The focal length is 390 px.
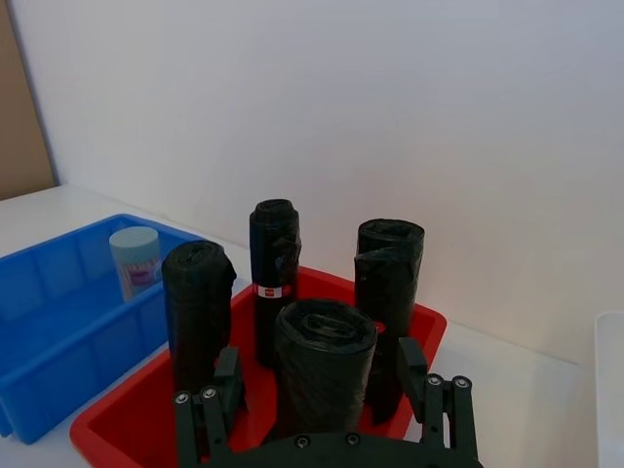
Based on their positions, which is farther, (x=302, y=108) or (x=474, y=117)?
(x=302, y=108)

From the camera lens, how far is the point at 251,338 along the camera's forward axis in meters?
0.368

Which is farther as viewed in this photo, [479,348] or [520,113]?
[479,348]

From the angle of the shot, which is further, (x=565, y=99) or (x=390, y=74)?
(x=390, y=74)

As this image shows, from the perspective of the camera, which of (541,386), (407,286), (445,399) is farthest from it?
(541,386)

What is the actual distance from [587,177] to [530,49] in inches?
4.67

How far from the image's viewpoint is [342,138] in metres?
0.433

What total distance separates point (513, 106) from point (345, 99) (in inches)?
6.47

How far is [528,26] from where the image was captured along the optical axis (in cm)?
30.8

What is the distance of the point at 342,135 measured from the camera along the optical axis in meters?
0.431

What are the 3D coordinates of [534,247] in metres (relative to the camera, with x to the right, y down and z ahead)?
(0.217, 0.012, 0.370)

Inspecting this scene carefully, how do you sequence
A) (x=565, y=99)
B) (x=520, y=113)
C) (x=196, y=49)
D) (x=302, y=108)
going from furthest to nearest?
(x=196, y=49) → (x=302, y=108) → (x=520, y=113) → (x=565, y=99)

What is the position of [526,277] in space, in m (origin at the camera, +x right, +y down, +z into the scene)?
(0.218, 0.043, 0.386)

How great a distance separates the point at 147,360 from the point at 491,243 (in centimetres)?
36.0

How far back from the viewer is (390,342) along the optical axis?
0.292 meters

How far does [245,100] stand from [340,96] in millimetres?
135

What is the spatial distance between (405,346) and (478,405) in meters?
0.234

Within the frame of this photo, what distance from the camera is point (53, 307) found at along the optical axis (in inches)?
16.83

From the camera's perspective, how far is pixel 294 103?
17.63 inches

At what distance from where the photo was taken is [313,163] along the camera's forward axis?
0.466 meters

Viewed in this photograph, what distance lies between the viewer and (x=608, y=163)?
0.314 meters

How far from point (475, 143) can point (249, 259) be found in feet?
1.098

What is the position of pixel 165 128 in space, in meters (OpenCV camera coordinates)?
(-0.219, -0.160, 0.574)
